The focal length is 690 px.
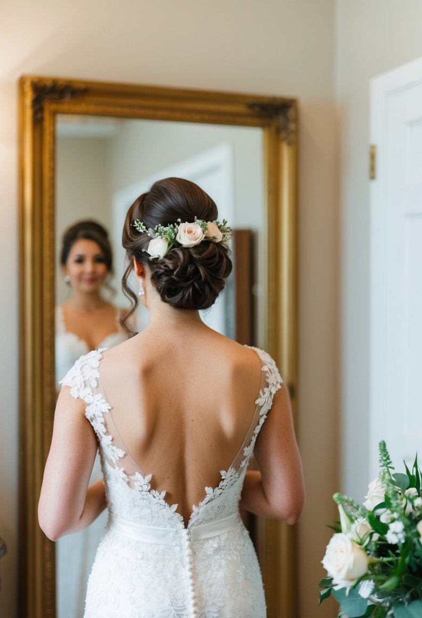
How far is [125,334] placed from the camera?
8.04 feet

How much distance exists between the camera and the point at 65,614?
2420mm

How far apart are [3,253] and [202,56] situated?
1052 mm

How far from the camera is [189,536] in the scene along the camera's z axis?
5.24ft

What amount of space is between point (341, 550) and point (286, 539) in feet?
5.58

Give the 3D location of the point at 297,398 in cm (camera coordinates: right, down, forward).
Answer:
(35, 36, 279)

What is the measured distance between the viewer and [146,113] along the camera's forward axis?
99.2 inches

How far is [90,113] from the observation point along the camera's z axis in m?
2.44

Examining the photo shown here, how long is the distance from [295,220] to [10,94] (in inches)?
45.2

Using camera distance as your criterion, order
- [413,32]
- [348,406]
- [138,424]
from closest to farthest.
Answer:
[138,424] < [413,32] < [348,406]

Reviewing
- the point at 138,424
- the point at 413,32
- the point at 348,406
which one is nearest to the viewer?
the point at 138,424

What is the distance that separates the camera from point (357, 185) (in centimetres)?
276

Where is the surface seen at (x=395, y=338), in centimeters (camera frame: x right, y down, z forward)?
(64, 10, 242)

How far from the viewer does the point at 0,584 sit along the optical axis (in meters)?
2.40

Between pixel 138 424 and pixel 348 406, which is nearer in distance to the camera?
pixel 138 424

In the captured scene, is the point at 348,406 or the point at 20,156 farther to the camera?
the point at 348,406

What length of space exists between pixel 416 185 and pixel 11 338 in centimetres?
147

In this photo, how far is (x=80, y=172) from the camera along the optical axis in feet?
7.93

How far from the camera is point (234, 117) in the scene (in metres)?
2.66

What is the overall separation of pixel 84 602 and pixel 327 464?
1.10 meters

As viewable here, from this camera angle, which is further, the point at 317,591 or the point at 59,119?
the point at 317,591

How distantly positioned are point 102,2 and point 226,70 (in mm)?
517

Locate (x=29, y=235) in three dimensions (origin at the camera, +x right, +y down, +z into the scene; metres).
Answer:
(-0.61, -0.25, 2.35)
